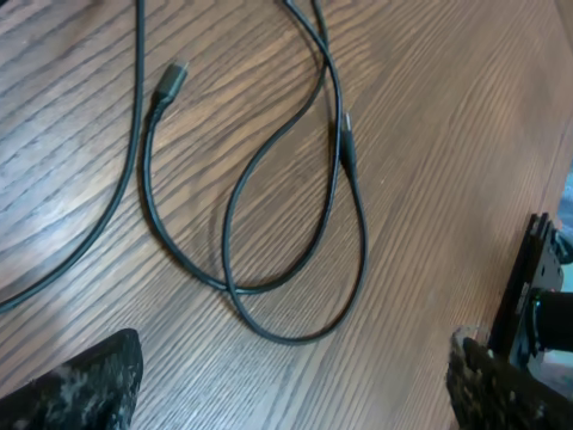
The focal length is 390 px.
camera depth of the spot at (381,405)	0.30 meters
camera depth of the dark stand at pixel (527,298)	0.41 meters
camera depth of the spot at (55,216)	0.18 meters
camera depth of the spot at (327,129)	0.30 meters
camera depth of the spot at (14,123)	0.18 meters
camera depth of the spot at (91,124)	0.20 meters
